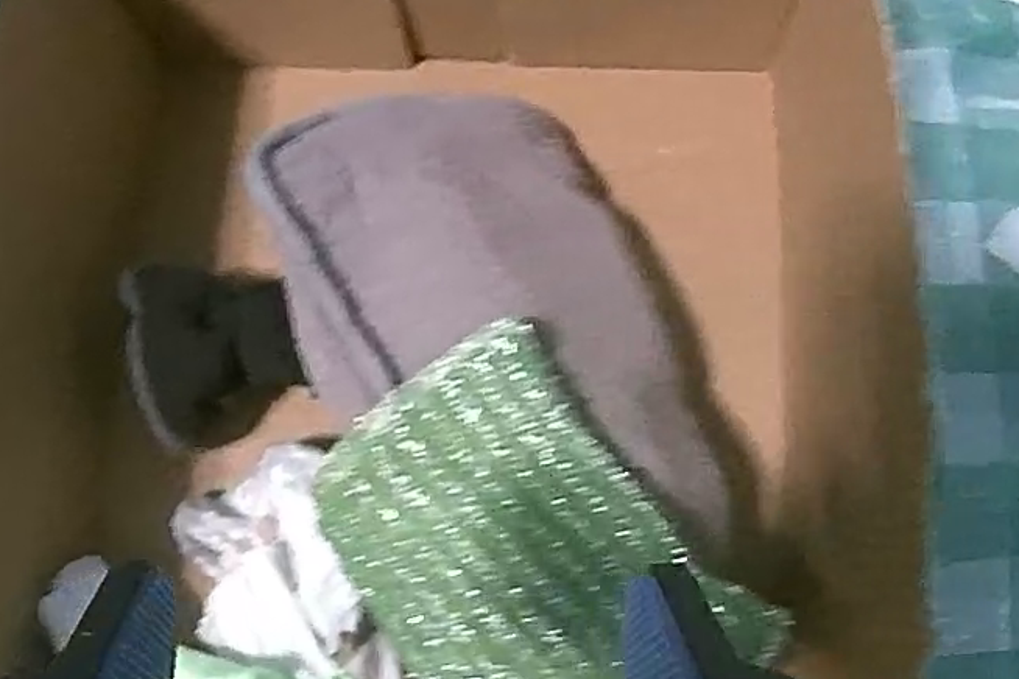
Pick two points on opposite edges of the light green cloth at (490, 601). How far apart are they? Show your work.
True size ≈ 7.0 cm
Opposite edges: (402, 662), (646, 495)
Apparent size = √((646 − 402)² + (662 − 495)²) = 296 px
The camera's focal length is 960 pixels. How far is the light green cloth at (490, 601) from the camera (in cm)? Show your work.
Distance from the camera = focal length × true size / apparent size = 960 × 7.0 / 296 = 22.7 cm
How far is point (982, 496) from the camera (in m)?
0.260
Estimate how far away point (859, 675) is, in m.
0.185
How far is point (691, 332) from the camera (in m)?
0.287
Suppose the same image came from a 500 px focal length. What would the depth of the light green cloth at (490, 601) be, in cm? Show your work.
Distance from the camera = focal length × true size / apparent size = 500 × 7.0 / 296 = 11.8 cm
